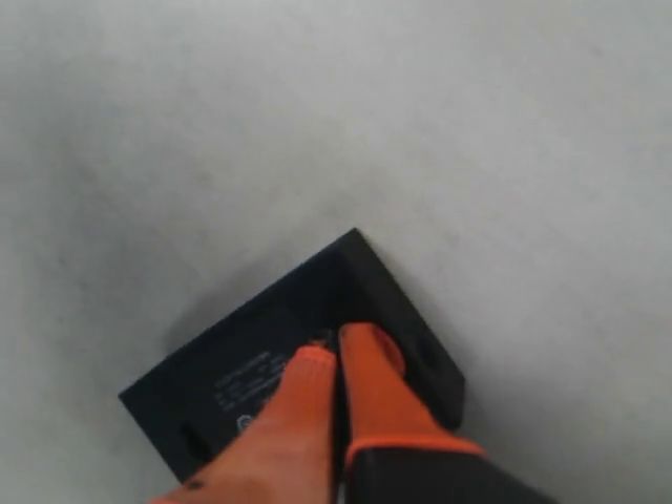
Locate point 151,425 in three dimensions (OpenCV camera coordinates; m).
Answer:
(-0.047, 0.050, 0.134)

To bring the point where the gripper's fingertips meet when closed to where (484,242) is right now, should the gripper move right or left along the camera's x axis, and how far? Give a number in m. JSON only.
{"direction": "right", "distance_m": 0.034}

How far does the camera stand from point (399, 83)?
11.8 centimetres

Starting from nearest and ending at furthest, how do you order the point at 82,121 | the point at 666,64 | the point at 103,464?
1. the point at 666,64
2. the point at 82,121
3. the point at 103,464

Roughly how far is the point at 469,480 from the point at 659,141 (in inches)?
3.22

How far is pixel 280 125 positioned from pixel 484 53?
0.050 m

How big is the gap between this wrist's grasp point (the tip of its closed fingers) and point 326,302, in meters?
0.018

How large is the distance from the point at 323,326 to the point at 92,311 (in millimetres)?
84

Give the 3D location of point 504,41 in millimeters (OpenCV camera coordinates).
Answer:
(36, -41, 110)

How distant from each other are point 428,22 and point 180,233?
8.6 centimetres

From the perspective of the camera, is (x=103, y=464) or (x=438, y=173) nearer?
(x=438, y=173)

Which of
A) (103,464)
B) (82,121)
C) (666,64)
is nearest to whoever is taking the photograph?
(666,64)

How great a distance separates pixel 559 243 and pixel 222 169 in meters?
0.085

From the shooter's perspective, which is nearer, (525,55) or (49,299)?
(525,55)

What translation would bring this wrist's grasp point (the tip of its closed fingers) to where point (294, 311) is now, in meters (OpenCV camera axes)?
(-0.011, -0.015, 0.004)

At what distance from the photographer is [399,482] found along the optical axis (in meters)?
0.063

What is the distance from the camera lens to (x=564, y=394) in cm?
12.6

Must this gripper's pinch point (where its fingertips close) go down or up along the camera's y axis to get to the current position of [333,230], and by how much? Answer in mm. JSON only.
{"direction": "up", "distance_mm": 34}

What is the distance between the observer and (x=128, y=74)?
0.452 ft

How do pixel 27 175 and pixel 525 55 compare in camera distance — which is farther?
pixel 27 175

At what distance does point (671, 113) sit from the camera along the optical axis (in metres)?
0.105

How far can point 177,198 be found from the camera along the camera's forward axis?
0.144 meters

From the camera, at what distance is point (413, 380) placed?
0.122m

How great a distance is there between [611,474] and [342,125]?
10.8 cm

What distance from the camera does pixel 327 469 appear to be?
66 mm

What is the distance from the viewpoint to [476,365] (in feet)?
0.429

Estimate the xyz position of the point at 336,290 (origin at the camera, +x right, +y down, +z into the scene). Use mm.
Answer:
(0, 13, 121)
